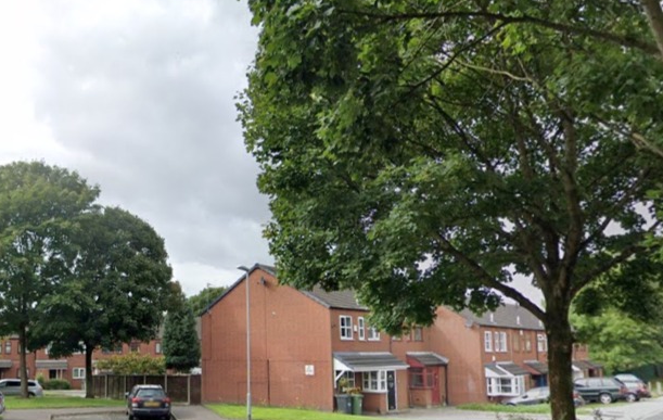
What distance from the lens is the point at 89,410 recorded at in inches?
1361

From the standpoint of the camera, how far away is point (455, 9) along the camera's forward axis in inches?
317

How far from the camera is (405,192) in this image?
11.0m

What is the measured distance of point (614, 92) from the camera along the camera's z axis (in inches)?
277

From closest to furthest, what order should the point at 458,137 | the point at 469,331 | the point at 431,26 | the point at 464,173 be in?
the point at 431,26
the point at 464,173
the point at 458,137
the point at 469,331

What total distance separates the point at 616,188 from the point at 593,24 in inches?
197

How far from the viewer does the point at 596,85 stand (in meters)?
7.12

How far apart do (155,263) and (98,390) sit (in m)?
11.3

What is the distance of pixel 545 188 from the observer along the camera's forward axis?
1162 centimetres

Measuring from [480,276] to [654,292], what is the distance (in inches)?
198

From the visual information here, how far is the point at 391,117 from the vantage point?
7.91 meters

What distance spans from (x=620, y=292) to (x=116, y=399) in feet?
120

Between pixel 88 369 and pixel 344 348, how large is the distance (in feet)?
59.5

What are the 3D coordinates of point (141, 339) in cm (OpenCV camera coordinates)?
(-1182, 804, 4208)

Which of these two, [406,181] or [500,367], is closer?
[406,181]

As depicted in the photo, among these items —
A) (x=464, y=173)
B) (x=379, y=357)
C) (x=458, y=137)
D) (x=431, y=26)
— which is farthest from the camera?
(x=379, y=357)

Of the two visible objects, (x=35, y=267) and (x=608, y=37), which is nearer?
(x=608, y=37)

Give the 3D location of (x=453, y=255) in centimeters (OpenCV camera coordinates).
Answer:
(235, 88, 1295)

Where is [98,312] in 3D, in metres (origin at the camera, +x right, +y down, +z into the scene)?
(-13.82, 6.05, 40.11)

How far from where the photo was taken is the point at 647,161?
10585 mm

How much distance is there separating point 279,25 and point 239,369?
35.8 m

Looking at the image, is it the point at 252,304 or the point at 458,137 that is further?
the point at 252,304

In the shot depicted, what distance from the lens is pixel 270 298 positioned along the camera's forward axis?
3912cm
